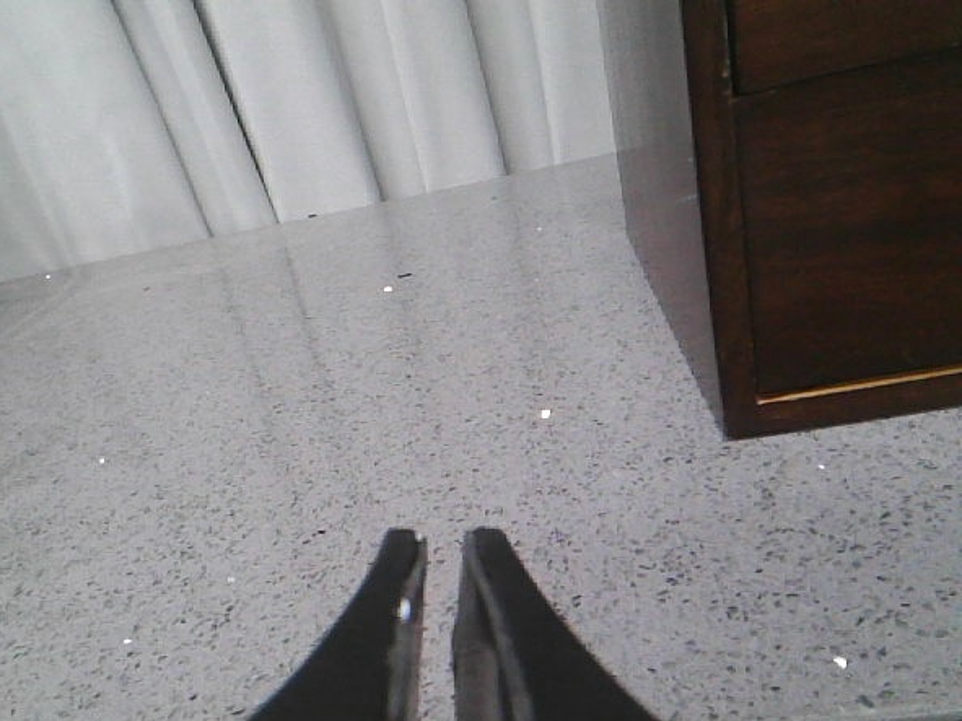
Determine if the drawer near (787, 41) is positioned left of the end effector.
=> no
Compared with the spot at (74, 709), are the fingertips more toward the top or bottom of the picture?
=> top
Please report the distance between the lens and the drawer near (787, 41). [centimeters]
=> about 22.6 cm
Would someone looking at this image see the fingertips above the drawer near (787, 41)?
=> no
